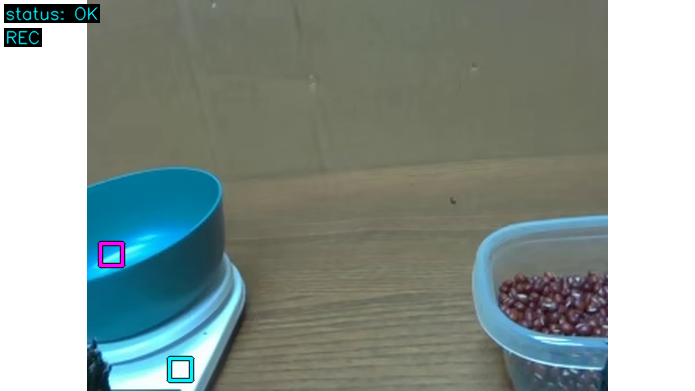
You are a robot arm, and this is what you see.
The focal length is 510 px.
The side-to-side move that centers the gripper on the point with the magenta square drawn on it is 0.21 m to the left.
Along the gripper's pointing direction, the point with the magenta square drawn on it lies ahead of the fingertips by 0.30 m.
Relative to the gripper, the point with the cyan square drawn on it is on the left.
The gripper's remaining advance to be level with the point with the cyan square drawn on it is 0.18 m.
